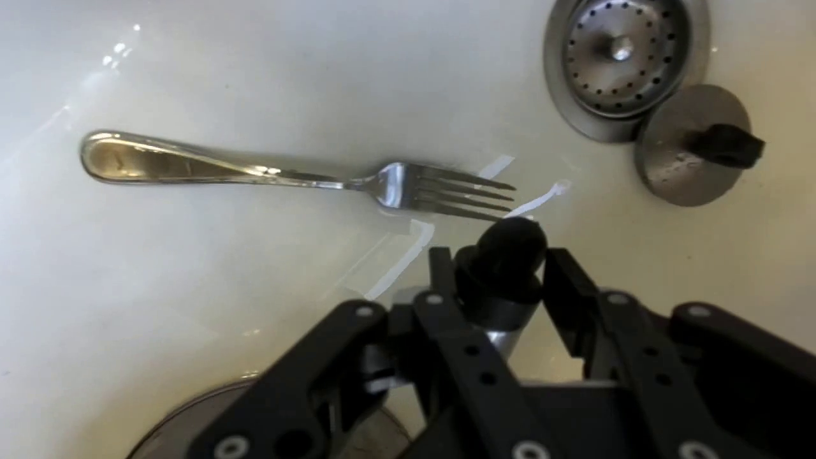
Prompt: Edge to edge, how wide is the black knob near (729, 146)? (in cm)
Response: 2.2 cm or so.

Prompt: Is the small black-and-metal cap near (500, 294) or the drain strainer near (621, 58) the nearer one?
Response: The nearer one is the small black-and-metal cap.

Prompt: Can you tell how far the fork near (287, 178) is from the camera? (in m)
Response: Somewhere near 0.244 m.

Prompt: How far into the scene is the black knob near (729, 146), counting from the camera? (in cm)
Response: About 25.6 cm.

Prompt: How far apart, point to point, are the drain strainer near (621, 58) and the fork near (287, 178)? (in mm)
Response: Roughly 207 mm.

